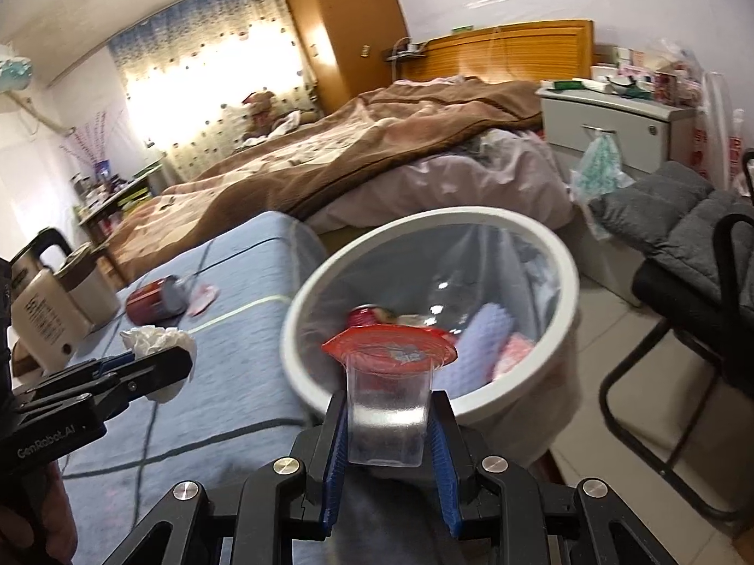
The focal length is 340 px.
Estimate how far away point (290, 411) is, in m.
0.222
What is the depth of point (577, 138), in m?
0.683
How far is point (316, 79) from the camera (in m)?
2.166
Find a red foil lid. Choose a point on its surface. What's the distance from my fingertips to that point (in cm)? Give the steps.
Where the fingertips would meet: at (389, 410), depth: about 12.9 cm
Red foil lid: at (372, 346), depth: about 11.5 cm
Forward = object depth - fingertip depth = 11.5 - 12.9 = -1.4 cm
Right of the fingertips: about -0.6 cm
Down from the fingertips: about -2.7 cm
Distance = sqrt(forward^2 + right^2 + down^2) = sqrt((-1.4)^2 + (-0.6)^2 + (-2.7)^2) = 3.1 cm
